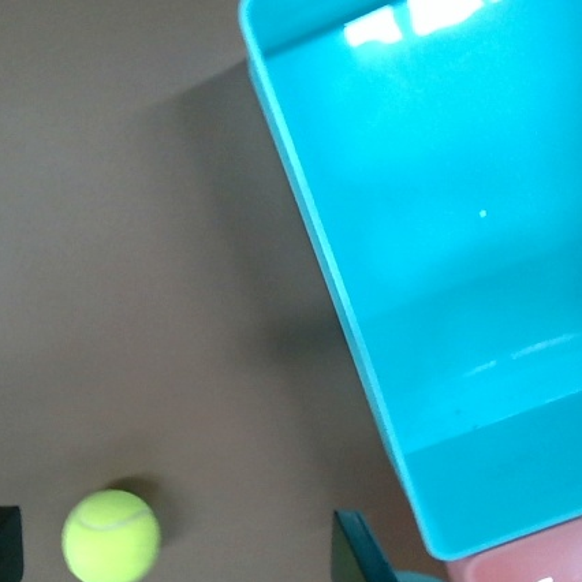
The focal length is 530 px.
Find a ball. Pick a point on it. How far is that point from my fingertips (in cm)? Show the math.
Where the fingertips would meet: at (181, 522), depth: about 16.4 cm
Ball: at (111, 538), depth: about 35.3 cm
Forward = object depth - fingertip depth = 35.3 - 16.4 = 18.9 cm
Right of the fingertips: about -6.0 cm
Down from the fingertips: about 8.0 cm
Total distance = sqrt(forward^2 + right^2 + down^2) = sqrt(18.9^2 + (-6.0)^2 + 8.0^2) = 21.4 cm
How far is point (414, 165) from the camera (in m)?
0.345
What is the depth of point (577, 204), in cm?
35.4
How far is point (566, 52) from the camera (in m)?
0.328
